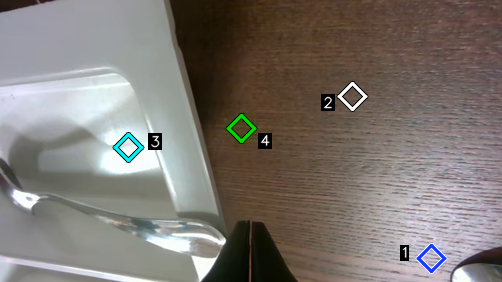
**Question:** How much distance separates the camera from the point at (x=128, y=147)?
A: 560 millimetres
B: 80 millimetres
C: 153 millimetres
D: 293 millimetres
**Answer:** C

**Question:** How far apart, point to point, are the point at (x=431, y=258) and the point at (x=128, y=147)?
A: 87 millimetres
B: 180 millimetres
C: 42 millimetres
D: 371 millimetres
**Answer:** B

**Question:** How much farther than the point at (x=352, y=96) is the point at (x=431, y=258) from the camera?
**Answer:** 25 millimetres

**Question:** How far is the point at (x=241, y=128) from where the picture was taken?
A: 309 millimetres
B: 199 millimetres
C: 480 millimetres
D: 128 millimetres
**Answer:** D

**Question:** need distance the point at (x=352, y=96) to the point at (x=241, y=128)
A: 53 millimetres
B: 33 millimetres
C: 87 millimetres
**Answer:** A

